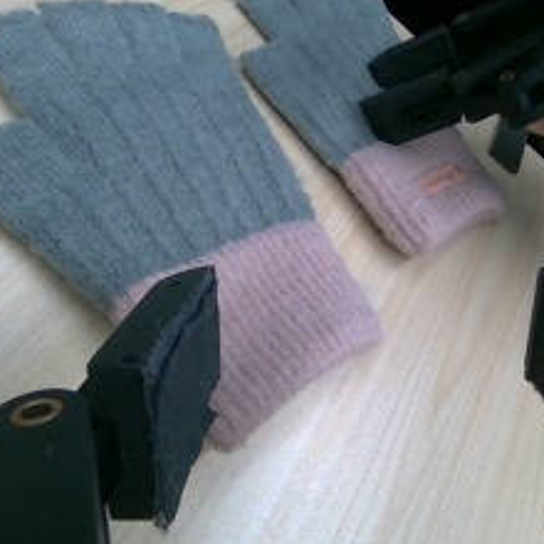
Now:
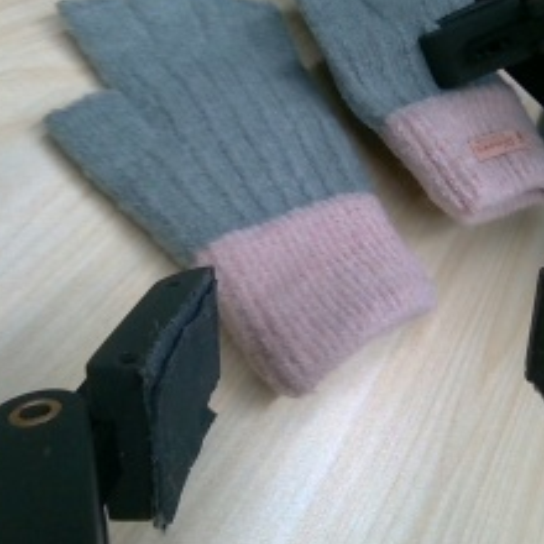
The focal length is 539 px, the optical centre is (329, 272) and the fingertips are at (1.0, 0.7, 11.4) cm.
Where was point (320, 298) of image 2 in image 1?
[253, 341]
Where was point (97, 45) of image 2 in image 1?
[8, 70]
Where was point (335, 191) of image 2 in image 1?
[273, 221]
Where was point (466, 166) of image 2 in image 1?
[414, 209]
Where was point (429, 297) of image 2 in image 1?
[373, 332]
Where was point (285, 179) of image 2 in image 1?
[218, 210]
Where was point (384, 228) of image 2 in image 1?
[326, 259]
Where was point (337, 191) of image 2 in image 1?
[275, 221]
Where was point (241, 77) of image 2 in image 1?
[171, 100]
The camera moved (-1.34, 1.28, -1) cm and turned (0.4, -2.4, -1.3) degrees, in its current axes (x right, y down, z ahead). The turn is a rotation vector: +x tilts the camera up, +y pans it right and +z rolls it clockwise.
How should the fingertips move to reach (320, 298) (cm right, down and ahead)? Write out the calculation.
Match in image 1: (253, 341)
Lens distortion: small
Without the rotation = (253, 341) rotated by (-0.4, 2.4, 1.3) degrees = (274, 343)
Parallax in x = 274 - 320 = -46 px
Pixels from centre = 274 - 329 = -55 px
Depth = (focal length · move right - pixels from centre · move ahead) / parallax = (539 · (-1.34) - (-55) · (-1)) / (-46) = (-722.26 - 55) / (-46) = -777.26 / (-46) = 16.9 cm
Right of the camera = (x - centre x) · depth / focal length = (320 - 329) · 16.9 / 539 = -0.3 cm
Down from the camera = (y - centre y) · depth / focal length = (298 - 272) · 16.9 / 539 = 0.8 cm
Offset = (right, down, depth) - fingertips = (-0.3, 0.8, 16.9) - (1.0, 0.7, 11.4) = (-1.3, 0.1, 5.5) cm
Between the fingers? no
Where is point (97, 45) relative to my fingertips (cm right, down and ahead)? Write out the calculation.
Match in image 1: (8, 70)
Lens distortion: small
Without the rotation = (8, 70) rotated by (-0.4, 2.4, 1.3) degrees = (43, 72)
Parallax in x = 43 - 97 = -54 px
Pixels from centre = 43 - 329 = -286 px
Depth = (focal length · move right - pixels from centre · move ahead) / parallax = (539 · (-1.34) - (-286) · (-1)) / (-54) = (-722.26 - 286) / (-54) = -1008.26 / (-54) = 18.7 cm
Right of the camera = (x - centre x) · depth / focal length = (97 - 329) · 18.7 / 539 = -8.0 cm
Down from the camera = (y - centre y) · depth / focal length = (45 - 272) · 18.7 / 539 = -7.9 cm
Offset = (right, down, depth) - fingertips = (-8.0, -7.9, 18.7) - (1.0, 0.7, 11.4) = (-9.0, -8.6, 7.3) cm
Between the fingers? no
